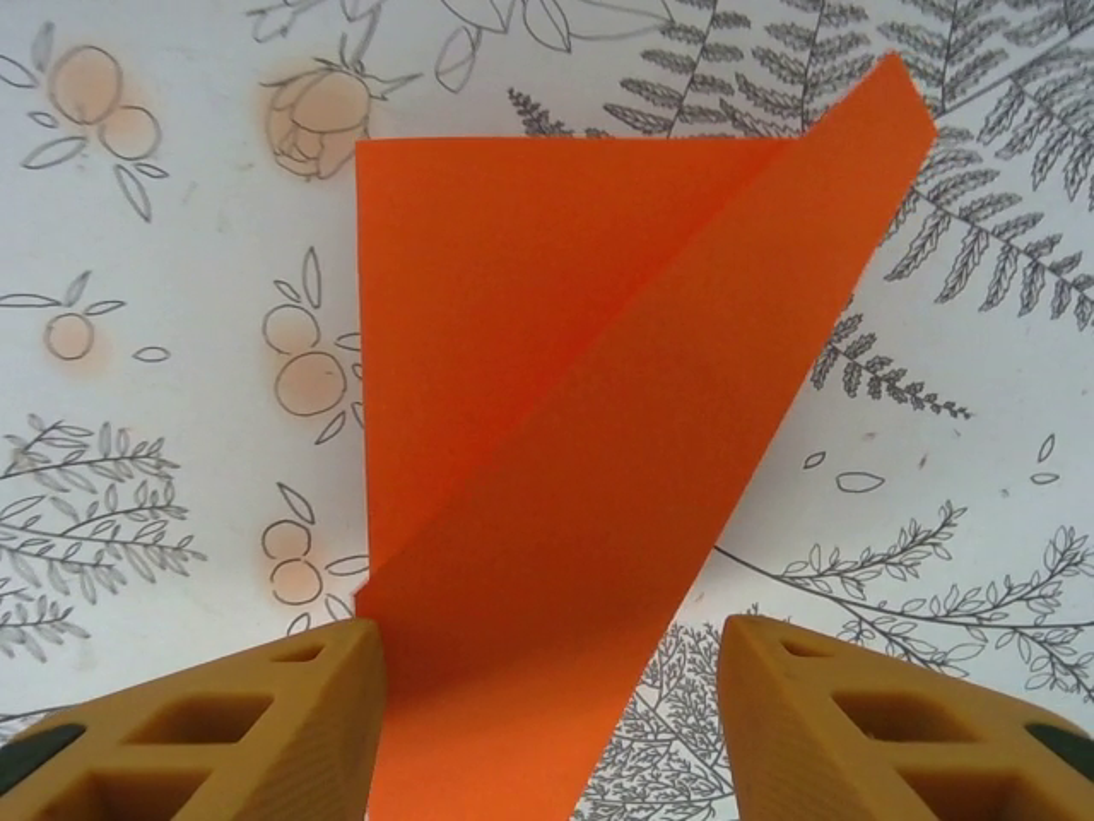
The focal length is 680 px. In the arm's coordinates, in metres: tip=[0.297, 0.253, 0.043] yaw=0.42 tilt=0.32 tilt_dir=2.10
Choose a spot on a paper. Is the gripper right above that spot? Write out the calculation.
Paper: at (583, 430)
Going straight down, the gripper lands at: (554, 628)
Offset right in the picture ~ 0.004 m
Offset up in the picture ~ 0.031 m
Picture right, in the arm's axes = (cos(yaw), sin(yaw)) = (cos(0.42), sin(0.42)) = (0.913, 0.408)
Picture up, in the arm's axes = (-sin(yaw), cos(yaw)) = (-0.408, 0.913)
Move = offset right * picture right + offset up * picture up = 0.004 * (0.913, 0.408) + 0.031 * (-0.408, 0.913) = (-0.009, 0.030) m
New position = tip + move = (0.297, 0.253) + (-0.009, 0.030) = (0.288, 0.283) m
Length of the move = sqrt((-0.009)**2 + 0.030**2) = 0.031 m
Lined up (within 0.02 m)? 0.031 >= 0.02, so no
